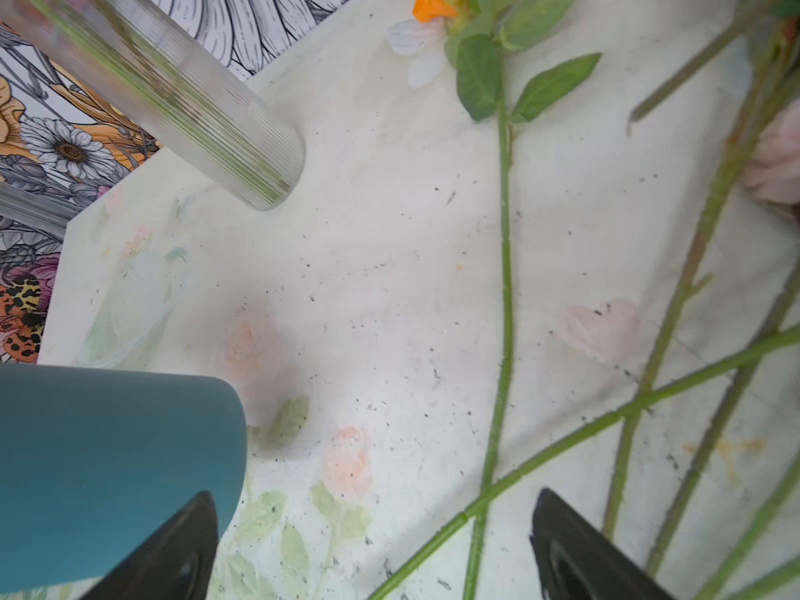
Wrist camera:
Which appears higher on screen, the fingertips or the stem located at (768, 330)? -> the stem located at (768, 330)
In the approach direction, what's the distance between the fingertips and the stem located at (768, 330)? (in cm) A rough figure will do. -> approximately 7 cm
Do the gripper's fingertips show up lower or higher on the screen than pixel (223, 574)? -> higher
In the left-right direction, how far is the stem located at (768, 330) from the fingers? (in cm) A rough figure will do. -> right: 17 cm
